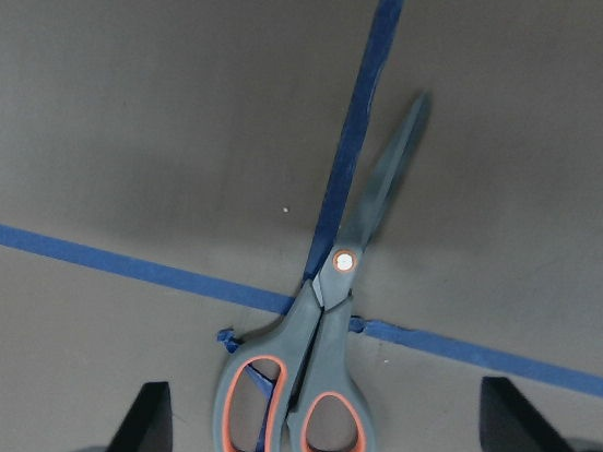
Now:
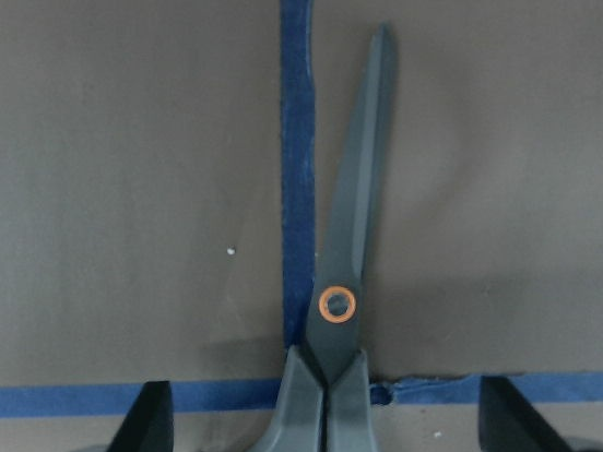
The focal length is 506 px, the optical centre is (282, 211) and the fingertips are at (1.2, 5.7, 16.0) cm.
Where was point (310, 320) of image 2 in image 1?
[324, 267]
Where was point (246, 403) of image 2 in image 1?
[268, 307]
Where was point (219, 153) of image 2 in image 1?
[293, 143]
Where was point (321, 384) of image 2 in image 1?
[320, 309]
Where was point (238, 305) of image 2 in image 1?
[280, 244]
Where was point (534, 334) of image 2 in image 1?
[469, 314]
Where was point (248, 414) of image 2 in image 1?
[267, 314]
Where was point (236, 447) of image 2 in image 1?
[254, 332]
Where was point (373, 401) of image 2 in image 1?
[350, 328]
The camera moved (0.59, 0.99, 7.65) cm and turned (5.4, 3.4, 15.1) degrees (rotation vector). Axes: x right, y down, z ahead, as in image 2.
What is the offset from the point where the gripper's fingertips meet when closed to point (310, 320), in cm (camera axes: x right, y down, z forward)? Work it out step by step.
Match in image 1: (324, 267)
Lens distortion: small
Corrected for the turn = (324, 267) rotated by (-5.4, -3.4, -15.1) degrees = (314, 306)
Disparity in y = 306 - 320 = -14 px
Pixels from centre = 306 - 211 = 95 px
Depth = (focal length × move down - pixels from centre × move ahead) / disparity = (506 × 0.99 - 95 × 7.65) / (-14) = (500.94 - 726.75) / (-14) = -225.81 / (-14) = 16.1 cm
Right of the camera = (x - centre x) × depth / focal length = (310 - 282) × 16.1 / 506 = 0.9 cm
Down from the camera = (y - centre y) × depth / focal length = (320 - 211) × 16.1 / 506 = 3.5 cm
From the fingertips = (right, down, depth) - fingertips = (0.9, 3.5, 16.1) - (1.2, 5.7, 16.0) = (-0.3, -2.2, 0.1) cm
If I closed now, would that point be between the fingertips? no
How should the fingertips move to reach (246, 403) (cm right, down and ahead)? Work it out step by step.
Match in image 1: (268, 307)
Lens distortion: small
Corrected for the turn = (268, 307) rotated by (-5.4, -3.4, -15.1) degrees = (270, 361)
Disparity in y = 361 - 403 = -42 px
Pixels from centre = 361 - 211 = 150 px
Depth = (focal length × move down - pixels from centre × move ahead) / disparity = (506 × 0.99 - 150 × 7.65) / (-42) = (500.94 - 1147.5) / (-42) = -646.56 / (-42) = 15.4 cm
Right of the camera = (x - centre x) × depth / focal length = (246 - 282) × 15.4 / 506 = -1.1 cm
Down from the camera = (y - centre y) × depth / focal length = (403 - 211) × 15.4 / 506 = 5.8 cm
From the fingertips = (right, down, depth) - fingertips = (-1.1, 5.8, 15.4) - (1.2, 5.7, 16.0) = (-2.3, 0.1, -0.6) cm
If I closed now, would that point be between the fingertips? maybe
